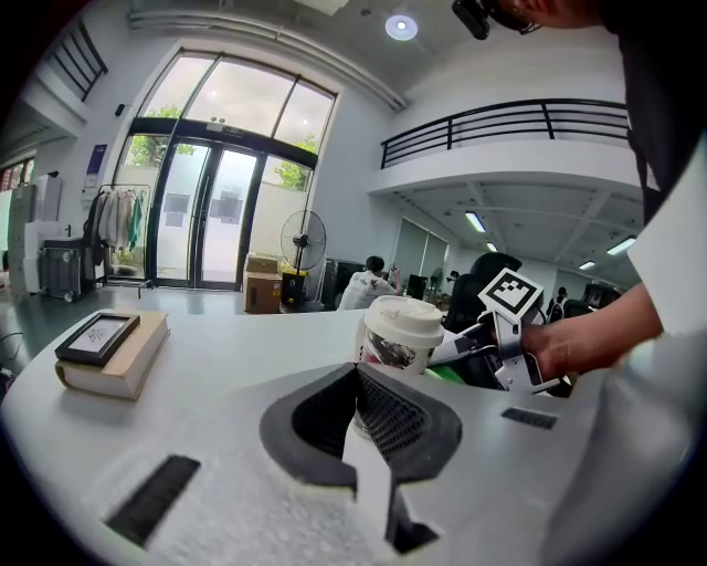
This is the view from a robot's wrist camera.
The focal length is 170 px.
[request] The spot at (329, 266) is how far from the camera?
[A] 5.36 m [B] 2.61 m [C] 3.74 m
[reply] B
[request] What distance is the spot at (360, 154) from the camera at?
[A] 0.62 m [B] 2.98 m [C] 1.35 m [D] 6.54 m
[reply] B
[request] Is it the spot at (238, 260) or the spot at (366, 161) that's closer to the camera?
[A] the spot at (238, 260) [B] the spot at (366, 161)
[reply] A
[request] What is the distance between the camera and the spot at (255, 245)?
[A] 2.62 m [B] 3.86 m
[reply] A
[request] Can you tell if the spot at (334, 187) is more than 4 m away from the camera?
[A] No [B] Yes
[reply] A
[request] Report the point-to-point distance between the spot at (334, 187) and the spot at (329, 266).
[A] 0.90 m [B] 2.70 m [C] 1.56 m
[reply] C
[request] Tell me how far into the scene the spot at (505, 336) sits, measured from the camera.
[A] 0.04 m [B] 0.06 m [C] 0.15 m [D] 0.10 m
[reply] C
